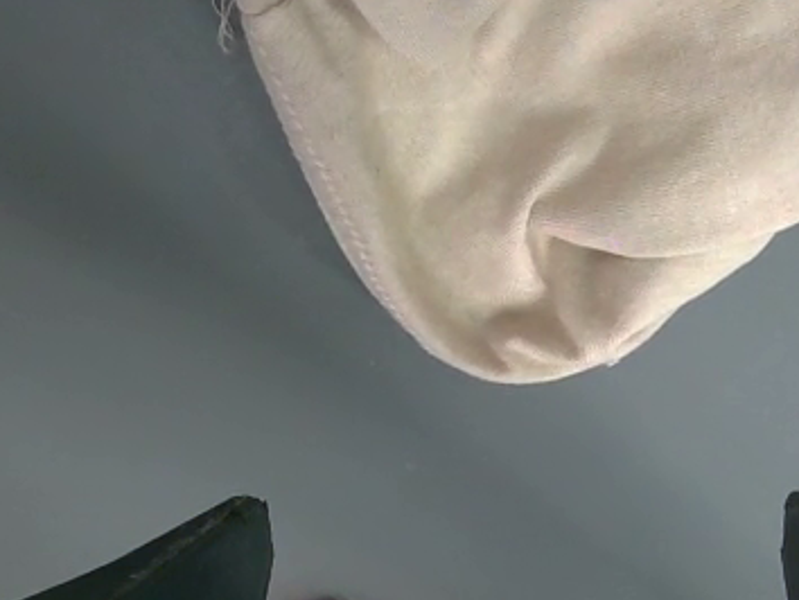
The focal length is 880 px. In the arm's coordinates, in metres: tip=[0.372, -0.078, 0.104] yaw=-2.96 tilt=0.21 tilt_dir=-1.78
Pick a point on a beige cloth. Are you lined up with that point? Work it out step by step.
Beige cloth: pixel (563, 82)
Where the gripper would land: (503, 323)
Offset right in the picture ≈ 0.013 m
Offset up in the picture ≈ 0.052 m
Picture right, in the arm's axes = (cos(yaw), sin(yaw)) = (cos(-2.96), sin(-2.96)) = (-0.984, -0.181)
Picture up, in the arm's axes = (-sin(yaw), cos(yaw)) = (0.181, -0.984)
Move = offset right × picture right + offset up × picture up = 0.013 × (-0.984, -0.181) + 0.052 × (0.181, -0.984) = (-0.003, -0.054) m
Target = tip + move = (0.372, -0.078) + (-0.003, -0.054) = (0.369, -0.132) m
Distance to move = √((-0.003)² + (-0.054)²) = 0.054 m
Lined up (within 0.02 m)? 0.054 ≥ 0.02, so no
